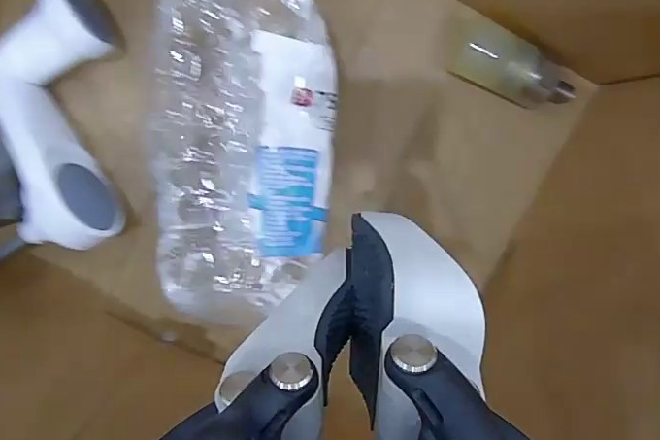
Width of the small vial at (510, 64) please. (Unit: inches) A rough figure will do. The small vial at (510, 64): about 1 in.
